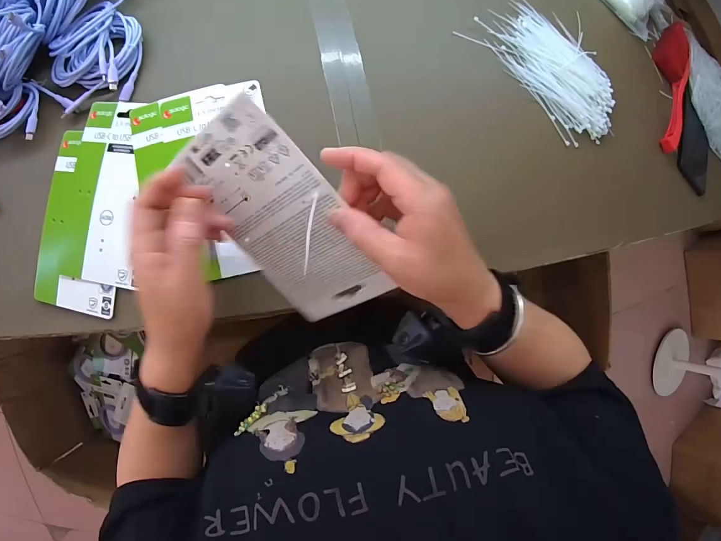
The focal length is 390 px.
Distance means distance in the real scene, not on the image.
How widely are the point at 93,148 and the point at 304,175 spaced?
0.233 metres

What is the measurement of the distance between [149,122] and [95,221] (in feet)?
0.358

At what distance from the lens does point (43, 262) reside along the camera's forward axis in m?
0.288

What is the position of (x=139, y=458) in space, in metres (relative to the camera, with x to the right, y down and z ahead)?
(-0.185, 0.170, 0.268)

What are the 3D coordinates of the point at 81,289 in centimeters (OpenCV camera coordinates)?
(-26.0, 2.2, 29.5)

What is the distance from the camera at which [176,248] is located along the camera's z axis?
8.80 inches

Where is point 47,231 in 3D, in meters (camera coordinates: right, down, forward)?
(-0.307, -0.034, 0.288)

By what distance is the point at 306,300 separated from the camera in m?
0.321

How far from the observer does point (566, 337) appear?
30.7 cm

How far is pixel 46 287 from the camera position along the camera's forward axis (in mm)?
289

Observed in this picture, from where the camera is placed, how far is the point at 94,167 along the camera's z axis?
0.973 feet

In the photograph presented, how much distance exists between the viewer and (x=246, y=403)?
11.22 inches

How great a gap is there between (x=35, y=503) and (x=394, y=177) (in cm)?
179.0

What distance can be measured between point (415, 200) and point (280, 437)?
185 mm

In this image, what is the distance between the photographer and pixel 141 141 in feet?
1.003

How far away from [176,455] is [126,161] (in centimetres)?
27.2

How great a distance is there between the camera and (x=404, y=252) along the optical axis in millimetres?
234
